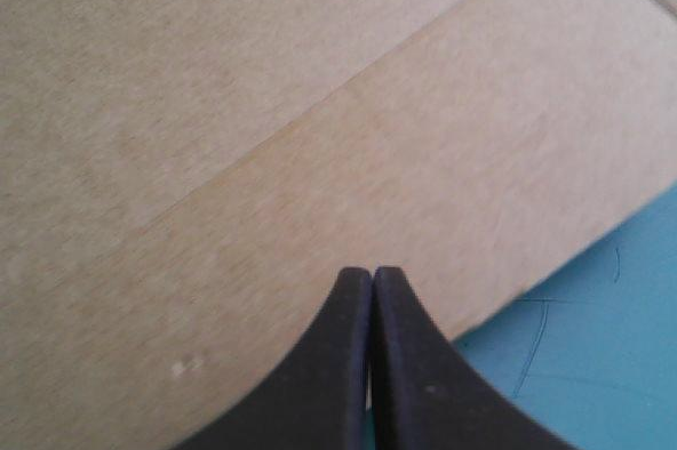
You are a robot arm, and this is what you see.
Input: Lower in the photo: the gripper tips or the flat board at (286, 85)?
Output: The gripper tips
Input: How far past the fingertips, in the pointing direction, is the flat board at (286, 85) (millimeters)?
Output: 158 millimeters
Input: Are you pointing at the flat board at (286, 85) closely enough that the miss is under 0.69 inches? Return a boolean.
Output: False
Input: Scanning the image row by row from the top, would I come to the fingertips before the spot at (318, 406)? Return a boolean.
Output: True
